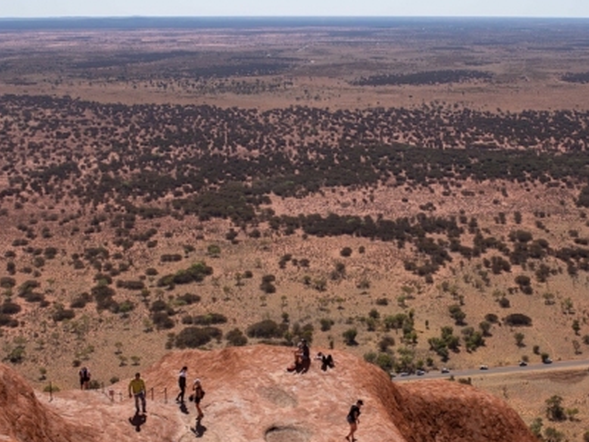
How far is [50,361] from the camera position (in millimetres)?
37360

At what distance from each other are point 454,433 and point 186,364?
400 inches

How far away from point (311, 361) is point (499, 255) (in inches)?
1389

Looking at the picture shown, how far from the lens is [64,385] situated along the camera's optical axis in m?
34.7

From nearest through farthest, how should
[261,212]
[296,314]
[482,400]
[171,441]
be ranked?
[171,441] < [482,400] < [296,314] < [261,212]

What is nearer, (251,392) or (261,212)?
(251,392)

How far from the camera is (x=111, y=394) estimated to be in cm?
2236

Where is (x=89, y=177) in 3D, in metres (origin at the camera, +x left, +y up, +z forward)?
(24.46, 5.22, 79.29)

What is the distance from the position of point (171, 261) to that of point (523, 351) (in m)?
28.9

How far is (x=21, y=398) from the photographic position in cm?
1731

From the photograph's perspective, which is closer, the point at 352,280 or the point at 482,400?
the point at 482,400

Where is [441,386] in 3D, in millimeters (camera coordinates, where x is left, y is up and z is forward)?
(-5476, -6177, 23555)

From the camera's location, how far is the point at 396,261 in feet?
174

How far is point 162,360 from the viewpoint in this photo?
26.3m

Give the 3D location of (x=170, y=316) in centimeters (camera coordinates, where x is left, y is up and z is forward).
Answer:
(815, -629, 4340)

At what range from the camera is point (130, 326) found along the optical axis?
41931 millimetres

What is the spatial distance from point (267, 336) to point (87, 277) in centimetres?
1744

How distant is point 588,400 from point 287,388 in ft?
64.9

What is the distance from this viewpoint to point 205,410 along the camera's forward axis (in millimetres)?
20453

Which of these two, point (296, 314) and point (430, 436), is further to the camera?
point (296, 314)

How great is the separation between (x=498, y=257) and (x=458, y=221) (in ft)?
35.9

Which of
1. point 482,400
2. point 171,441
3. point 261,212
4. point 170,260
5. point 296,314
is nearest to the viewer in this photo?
point 171,441

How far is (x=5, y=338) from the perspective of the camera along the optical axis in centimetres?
4015
